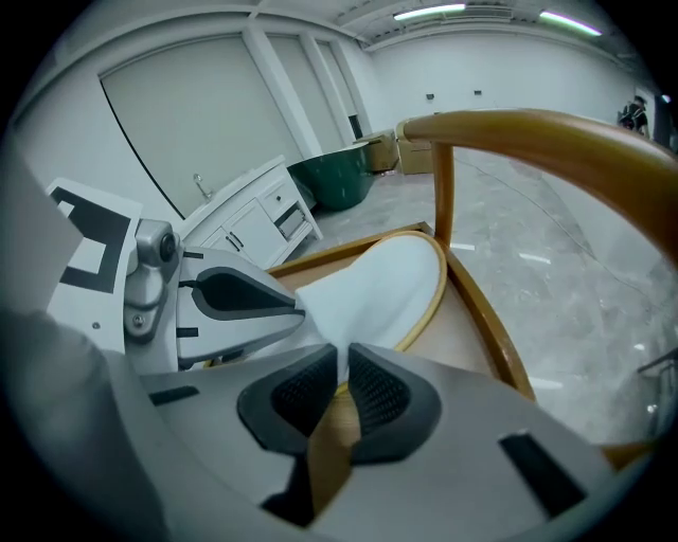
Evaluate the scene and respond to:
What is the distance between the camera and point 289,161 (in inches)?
64.56

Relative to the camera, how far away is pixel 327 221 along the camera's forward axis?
1.645 meters

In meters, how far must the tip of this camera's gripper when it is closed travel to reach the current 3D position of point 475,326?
0.124

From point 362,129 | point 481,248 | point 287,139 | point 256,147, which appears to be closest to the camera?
point 481,248

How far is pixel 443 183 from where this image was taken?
12.8 cm

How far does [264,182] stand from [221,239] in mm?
462

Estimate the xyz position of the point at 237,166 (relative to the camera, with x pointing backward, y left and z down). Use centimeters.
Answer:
(-118.2, 100.7, -93.9)

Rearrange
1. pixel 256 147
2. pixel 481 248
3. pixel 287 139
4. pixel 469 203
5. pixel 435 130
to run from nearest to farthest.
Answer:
pixel 435 130 → pixel 481 248 → pixel 469 203 → pixel 256 147 → pixel 287 139

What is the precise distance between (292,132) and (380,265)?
7.322ft

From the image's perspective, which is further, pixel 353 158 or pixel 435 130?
pixel 353 158

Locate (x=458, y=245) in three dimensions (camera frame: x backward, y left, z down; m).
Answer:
(-0.902, -0.727, -0.141)

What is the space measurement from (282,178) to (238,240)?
540 millimetres

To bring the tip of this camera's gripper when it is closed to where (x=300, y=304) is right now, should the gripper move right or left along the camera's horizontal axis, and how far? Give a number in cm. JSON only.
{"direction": "left", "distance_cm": 3.4}

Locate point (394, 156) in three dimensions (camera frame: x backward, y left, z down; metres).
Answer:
(-2.017, -0.722, -1.629)

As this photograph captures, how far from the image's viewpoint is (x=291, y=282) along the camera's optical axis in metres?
0.216

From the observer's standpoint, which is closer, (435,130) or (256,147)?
(435,130)

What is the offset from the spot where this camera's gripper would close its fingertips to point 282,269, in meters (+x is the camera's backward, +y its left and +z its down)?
(-0.118, 0.085, -0.049)

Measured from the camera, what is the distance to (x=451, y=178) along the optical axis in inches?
4.78

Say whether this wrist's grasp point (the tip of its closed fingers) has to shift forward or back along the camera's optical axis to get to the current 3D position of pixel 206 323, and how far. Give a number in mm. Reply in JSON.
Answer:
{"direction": "back", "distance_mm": 30}

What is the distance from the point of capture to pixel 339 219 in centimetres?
159.0

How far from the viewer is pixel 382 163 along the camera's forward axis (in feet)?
6.306

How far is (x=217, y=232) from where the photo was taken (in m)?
0.759

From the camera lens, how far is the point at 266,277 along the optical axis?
5.16 inches

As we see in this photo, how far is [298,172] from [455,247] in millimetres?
1373

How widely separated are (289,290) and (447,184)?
0.722 ft

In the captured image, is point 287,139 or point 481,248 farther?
point 287,139

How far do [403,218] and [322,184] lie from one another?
81.6 centimetres
